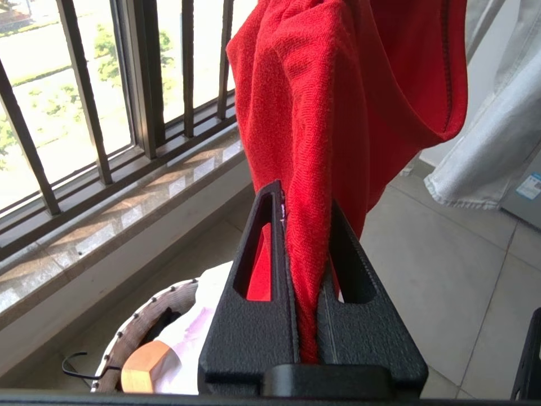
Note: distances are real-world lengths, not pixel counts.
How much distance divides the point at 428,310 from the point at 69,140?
1.085m

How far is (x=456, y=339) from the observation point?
107.5cm

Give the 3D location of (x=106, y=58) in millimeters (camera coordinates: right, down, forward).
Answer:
(-348, -305, 766)

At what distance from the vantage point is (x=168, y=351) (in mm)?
620

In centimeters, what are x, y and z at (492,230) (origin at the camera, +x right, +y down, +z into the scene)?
(83.6, 10.3, 139.3)

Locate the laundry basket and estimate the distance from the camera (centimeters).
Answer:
[148, 321], 66.9 centimeters

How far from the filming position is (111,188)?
2.751 ft

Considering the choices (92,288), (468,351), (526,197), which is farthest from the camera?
(526,197)

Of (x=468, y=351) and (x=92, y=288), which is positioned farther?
(x=468, y=351)

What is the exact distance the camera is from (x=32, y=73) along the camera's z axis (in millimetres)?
633

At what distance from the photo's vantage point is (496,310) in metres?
1.154

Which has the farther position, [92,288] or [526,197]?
[526,197]

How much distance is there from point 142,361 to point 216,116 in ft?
2.333

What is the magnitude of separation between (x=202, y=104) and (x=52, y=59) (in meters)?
0.444

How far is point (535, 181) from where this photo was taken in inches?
50.33

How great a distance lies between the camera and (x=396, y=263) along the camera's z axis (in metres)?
1.242

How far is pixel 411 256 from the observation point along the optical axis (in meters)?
1.267

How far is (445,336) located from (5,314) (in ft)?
3.646
